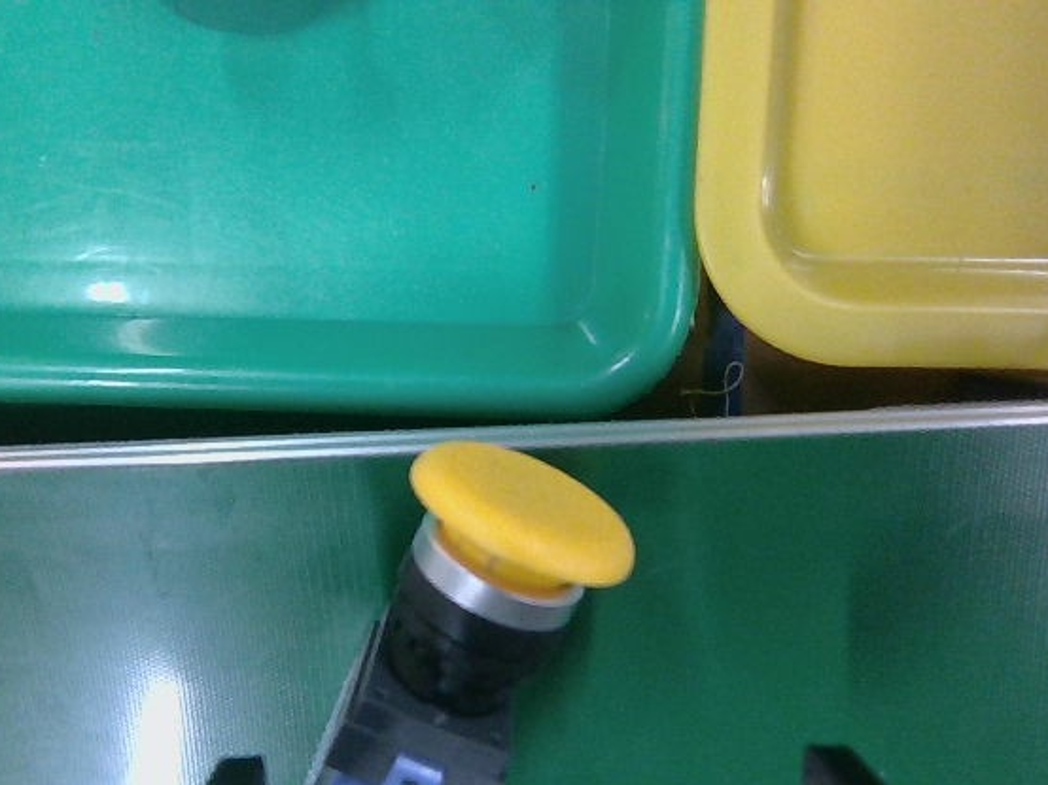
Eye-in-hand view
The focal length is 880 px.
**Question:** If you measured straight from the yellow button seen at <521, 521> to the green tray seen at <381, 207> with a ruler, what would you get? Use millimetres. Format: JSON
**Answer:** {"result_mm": 116}

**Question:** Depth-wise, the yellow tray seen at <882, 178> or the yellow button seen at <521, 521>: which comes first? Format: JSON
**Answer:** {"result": "yellow button"}

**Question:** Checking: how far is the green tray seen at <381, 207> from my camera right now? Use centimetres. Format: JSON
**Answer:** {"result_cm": 22.5}

